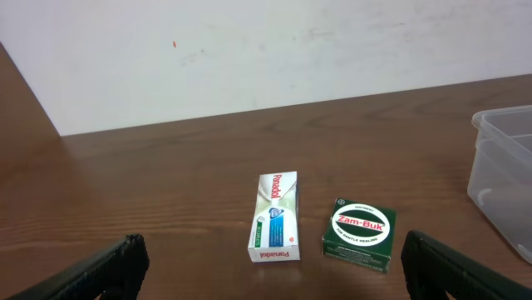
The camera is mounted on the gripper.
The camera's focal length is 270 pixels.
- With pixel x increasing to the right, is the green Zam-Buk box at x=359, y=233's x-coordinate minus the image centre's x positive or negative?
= positive
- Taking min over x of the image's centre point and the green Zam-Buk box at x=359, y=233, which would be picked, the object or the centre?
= the centre
